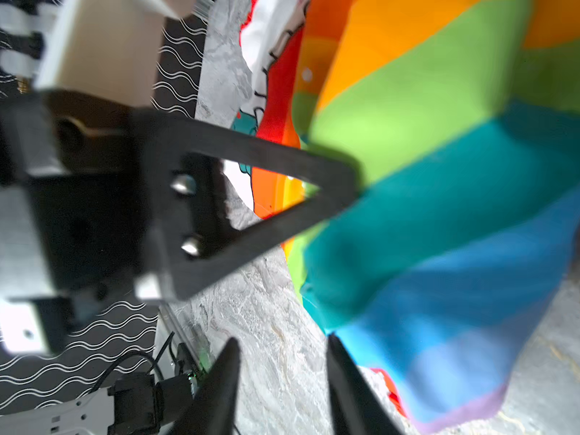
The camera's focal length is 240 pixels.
Looking through the camera, the spot at 174,103 is about 24.4 inches away.
Comparing the spot at 443,30 with the spot at 223,31, the object at greater depth is the spot at 223,31.
Looking through the camera, the spot at 314,330 is about 10.4 inches away.
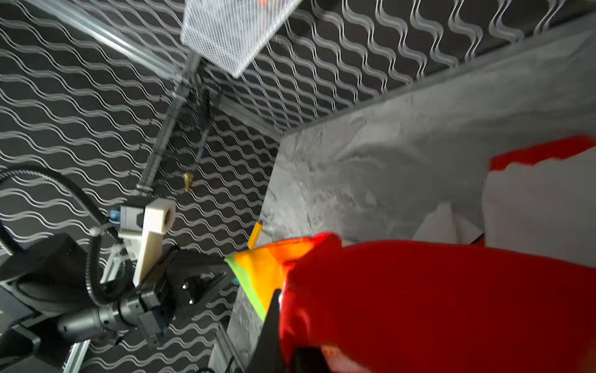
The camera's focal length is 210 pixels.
Looking through the camera, the spot at 503,240 is about 10.2 inches away.
Comparing the spot at 241,30 with the spot at 262,294, the object at greater depth is the spot at 241,30.
Looking through the camera, the spot at 368,138 is about 19.2 inches away.
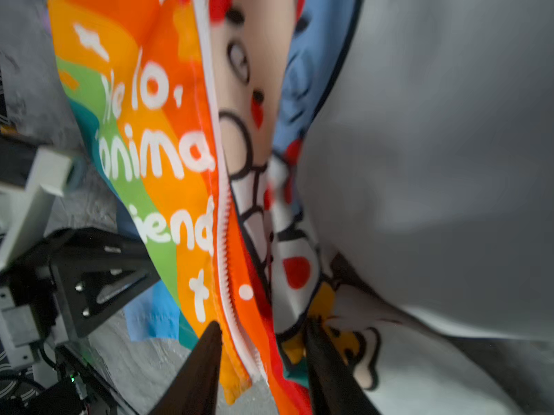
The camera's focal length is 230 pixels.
Looking through the camera, the spot at 173,218 is about 5.4 inches away.
Comparing the spot at 155,350 with the spot at 220,71, the object at greater depth is the spot at 155,350.
Looking through the camera, the spot at 235,67 is about 3.2 inches away.
